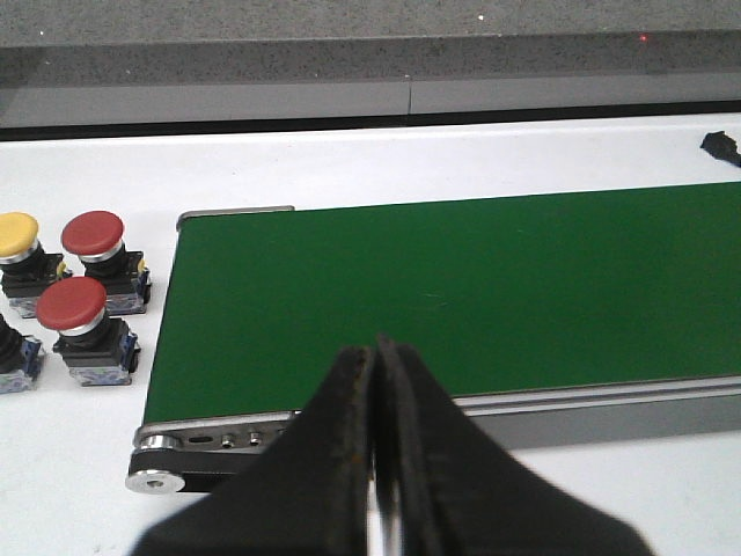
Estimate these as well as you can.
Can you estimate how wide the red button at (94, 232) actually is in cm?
Roughly 3.7 cm.
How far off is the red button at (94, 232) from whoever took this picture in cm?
It's 36.8 cm away.
